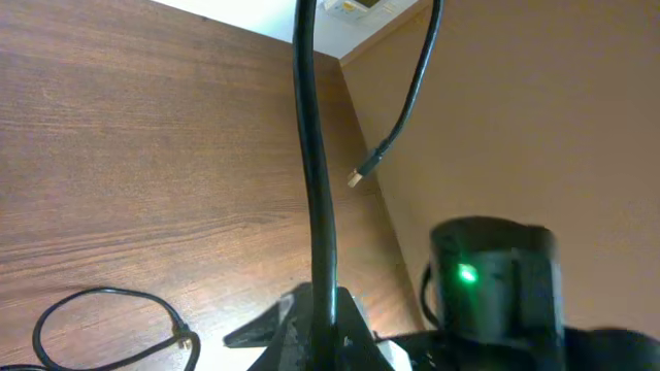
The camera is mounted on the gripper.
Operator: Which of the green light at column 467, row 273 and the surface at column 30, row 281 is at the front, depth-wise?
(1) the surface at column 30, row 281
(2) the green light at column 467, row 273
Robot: 2
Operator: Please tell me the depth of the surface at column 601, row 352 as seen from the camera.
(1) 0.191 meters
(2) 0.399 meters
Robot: 1
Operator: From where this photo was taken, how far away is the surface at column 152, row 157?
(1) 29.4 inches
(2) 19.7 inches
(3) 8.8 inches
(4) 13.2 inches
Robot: 2
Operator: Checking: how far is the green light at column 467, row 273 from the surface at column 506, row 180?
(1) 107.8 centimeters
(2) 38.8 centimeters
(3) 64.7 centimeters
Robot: 3
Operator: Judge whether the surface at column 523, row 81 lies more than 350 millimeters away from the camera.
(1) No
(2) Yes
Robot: 2
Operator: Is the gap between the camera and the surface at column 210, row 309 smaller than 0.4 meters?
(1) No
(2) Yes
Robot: 1
